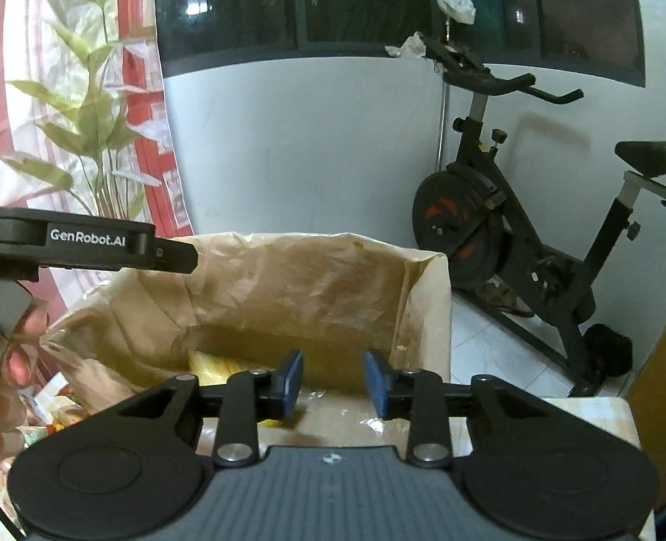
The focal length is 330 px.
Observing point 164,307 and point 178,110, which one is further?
point 178,110

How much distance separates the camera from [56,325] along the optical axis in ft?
0.671

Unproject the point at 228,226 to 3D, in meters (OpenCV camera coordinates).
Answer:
(-0.363, -0.152, 1.119)

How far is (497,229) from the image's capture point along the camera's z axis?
1037mm

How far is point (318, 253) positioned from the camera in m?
0.313

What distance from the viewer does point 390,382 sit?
0.096 meters

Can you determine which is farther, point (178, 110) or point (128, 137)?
point (178, 110)

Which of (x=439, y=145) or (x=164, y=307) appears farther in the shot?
(x=439, y=145)

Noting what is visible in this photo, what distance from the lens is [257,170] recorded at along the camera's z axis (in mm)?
1087

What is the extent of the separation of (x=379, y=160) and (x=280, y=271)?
109.8cm

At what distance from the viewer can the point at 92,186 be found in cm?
51.3

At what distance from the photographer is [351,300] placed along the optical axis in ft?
1.055

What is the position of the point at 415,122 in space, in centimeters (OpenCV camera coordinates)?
(35.3, -63.6, 130.3)

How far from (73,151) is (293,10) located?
997 millimetres

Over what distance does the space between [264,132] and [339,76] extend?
359 millimetres

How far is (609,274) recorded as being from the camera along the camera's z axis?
893 mm

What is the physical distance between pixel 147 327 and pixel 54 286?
369 millimetres

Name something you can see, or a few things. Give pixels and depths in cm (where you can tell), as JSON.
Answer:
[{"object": "leafy plant", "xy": [93, 127], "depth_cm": 48.1}, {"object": "yellow packet", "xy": [214, 364]}]
